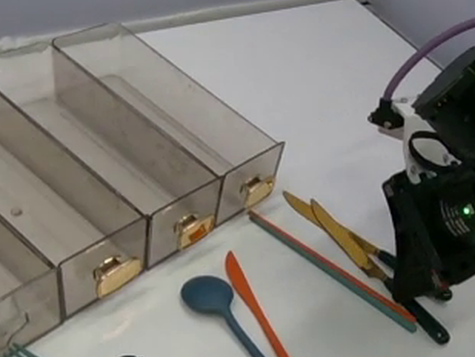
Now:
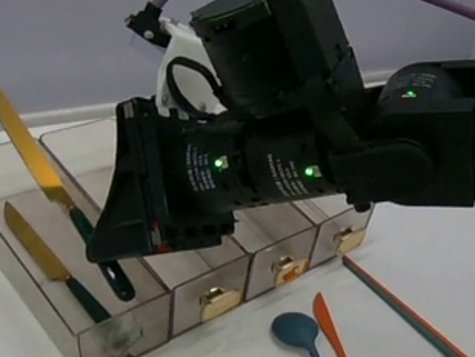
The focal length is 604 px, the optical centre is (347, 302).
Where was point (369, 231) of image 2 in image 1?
[278, 180]
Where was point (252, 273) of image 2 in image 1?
[152, 236]
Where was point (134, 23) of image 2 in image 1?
moved
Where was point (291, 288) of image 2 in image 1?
[197, 250]
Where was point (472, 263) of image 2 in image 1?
hidden
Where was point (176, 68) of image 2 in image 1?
moved
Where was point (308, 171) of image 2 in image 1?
moved
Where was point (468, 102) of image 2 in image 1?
moved
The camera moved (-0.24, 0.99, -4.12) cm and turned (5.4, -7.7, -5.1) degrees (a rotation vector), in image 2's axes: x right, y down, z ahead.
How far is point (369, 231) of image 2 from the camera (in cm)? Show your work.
Match in image 1: (278, 180)
Lens distortion: small
With the camera's turn undone = (278, 180) rotated by (-5.4, 7.7, 5.1) degrees = (368, 237)
Shift in y = 237 − 231 = 6 px, too small to triangulate
Depth by eye ≈ 66.2 cm
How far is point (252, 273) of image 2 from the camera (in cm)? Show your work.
Match in image 1: (152, 236)
Lens distortion: small
With the camera's turn undone = (152, 236) rotated by (-5.4, 7.7, 5.1) degrees = (243, 282)
Shift in x = 243 − 252 = -9 px, too small to triangulate
Depth by eye ≈ 52.7 cm
